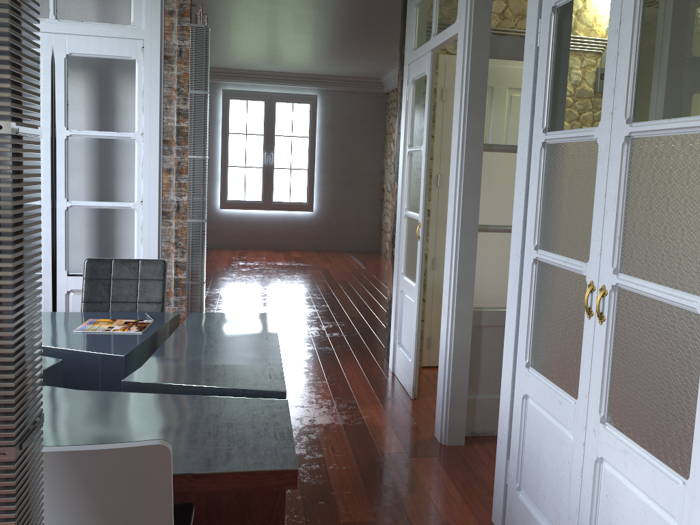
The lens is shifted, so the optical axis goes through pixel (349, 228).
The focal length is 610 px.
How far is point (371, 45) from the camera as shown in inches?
299

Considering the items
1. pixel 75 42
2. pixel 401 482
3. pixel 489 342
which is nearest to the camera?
pixel 401 482

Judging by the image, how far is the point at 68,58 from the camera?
13.0 ft

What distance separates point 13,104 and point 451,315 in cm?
270

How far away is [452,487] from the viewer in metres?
2.82

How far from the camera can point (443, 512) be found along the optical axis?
261cm

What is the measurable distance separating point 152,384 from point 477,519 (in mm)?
1469

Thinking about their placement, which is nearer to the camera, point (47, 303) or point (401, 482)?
point (401, 482)

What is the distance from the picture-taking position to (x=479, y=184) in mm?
3118

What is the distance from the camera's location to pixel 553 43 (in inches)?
86.1

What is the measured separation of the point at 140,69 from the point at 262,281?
13.9 ft

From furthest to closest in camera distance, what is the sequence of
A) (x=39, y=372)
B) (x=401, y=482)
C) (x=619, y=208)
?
1. (x=401, y=482)
2. (x=619, y=208)
3. (x=39, y=372)

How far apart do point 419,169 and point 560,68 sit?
180 cm

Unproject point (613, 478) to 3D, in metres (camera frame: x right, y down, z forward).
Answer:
(0.77, 0.72, 1.76)

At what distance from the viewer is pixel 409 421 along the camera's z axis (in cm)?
354

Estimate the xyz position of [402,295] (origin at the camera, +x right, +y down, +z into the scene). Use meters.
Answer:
(0.37, 0.47, 4.21)

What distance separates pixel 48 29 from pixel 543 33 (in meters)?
2.88

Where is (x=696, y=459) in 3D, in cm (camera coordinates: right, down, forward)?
(81, 54, 142)

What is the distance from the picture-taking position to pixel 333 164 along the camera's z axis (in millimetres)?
10523

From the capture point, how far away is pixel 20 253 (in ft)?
2.46

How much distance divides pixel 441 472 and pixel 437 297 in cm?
167

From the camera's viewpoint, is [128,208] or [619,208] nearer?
[619,208]

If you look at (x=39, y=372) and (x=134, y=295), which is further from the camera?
(x=134, y=295)
